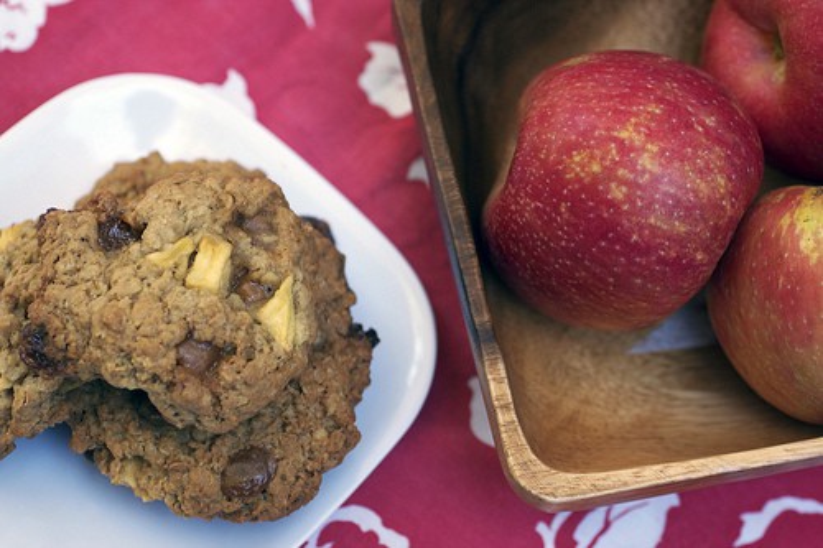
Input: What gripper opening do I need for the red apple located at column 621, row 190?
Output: about 0.075m
